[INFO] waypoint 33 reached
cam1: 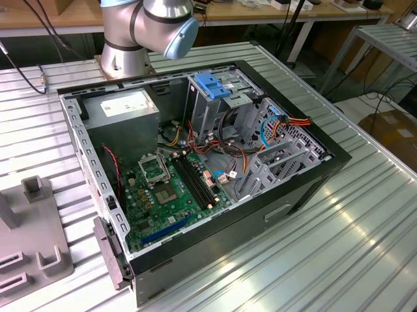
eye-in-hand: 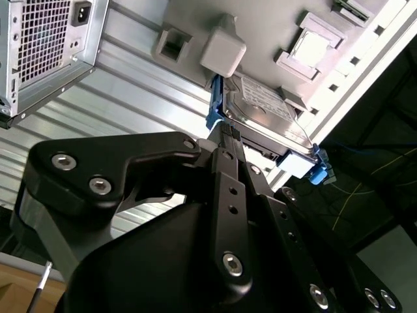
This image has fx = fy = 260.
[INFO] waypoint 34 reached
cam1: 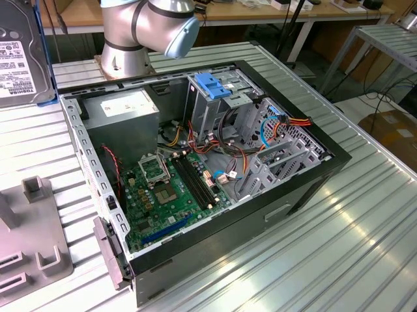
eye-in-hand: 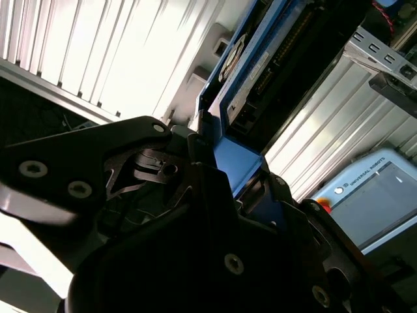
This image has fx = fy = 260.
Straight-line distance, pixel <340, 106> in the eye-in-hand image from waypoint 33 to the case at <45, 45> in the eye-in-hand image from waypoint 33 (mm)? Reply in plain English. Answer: About 366 millimeters apart.
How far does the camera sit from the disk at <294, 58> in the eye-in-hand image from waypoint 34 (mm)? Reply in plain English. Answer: It's roughly 117 millimeters from the lens.
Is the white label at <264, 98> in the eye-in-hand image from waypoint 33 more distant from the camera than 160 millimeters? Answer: Yes
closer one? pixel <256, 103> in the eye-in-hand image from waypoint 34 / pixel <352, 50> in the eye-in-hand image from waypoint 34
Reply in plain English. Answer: Pixel <256, 103> in the eye-in-hand image from waypoint 34 is closer to the camera.
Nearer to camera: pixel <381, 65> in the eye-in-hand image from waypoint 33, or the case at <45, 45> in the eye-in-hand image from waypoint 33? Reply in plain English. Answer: The case at <45, 45> in the eye-in-hand image from waypoint 33 sits closer.
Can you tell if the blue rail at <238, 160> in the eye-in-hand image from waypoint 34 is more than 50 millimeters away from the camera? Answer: Yes
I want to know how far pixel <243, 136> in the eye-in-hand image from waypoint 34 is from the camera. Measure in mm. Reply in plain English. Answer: About 131 millimeters from the camera.
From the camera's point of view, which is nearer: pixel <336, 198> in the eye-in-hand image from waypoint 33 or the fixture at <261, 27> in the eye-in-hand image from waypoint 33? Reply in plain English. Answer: Closer: the fixture at <261, 27> in the eye-in-hand image from waypoint 33
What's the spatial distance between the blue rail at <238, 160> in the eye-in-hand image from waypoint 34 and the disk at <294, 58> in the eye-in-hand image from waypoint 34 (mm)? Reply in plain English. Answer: That's roughly 54 millimeters.
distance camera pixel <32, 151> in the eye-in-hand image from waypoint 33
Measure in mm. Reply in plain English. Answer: Looks like 71 millimeters.
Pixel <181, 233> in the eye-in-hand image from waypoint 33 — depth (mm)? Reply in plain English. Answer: Estimated at 76 millimeters.
